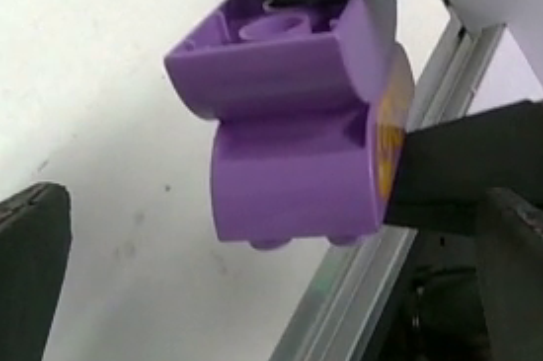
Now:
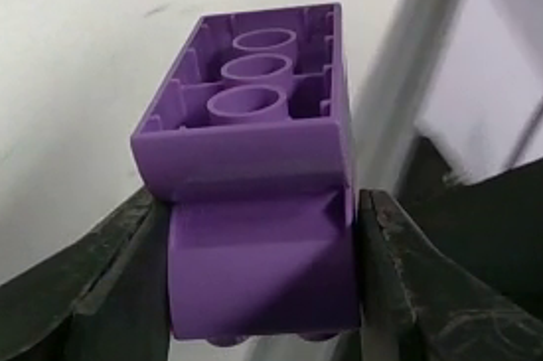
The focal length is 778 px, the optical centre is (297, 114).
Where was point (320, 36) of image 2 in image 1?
moved
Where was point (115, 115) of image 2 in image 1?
[154, 134]
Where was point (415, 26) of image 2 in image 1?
[444, 77]
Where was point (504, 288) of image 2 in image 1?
moved
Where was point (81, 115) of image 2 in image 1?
[123, 131]
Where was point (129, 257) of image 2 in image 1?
on the gripper
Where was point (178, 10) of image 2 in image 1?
hidden
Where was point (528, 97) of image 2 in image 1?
out of view
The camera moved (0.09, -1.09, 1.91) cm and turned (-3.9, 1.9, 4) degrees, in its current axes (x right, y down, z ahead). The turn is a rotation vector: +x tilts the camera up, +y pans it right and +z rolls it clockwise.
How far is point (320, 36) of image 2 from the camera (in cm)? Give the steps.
Match in image 1: it moved, so can't triangulate
Estimated depth ≈ 16.6 cm
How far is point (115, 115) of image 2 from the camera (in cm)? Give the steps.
Match in image 1: (154, 134)
Lens distortion: small
Without the rotation = (154, 134) rotated by (3.9, -1.9, -4) degrees = (127, 92)
Shift in y = 92 - 115 = -23 px
Pixels from centre = 92 - 114 = -22 px
Depth = (focal length × move down - pixels from centre × move ahead) / shift = (778 × (-1.09) - (-22) × 1.91) / (-23) = (-848.02 - (-42.02)) / (-23) = -806 / (-23) = 35.0 cm
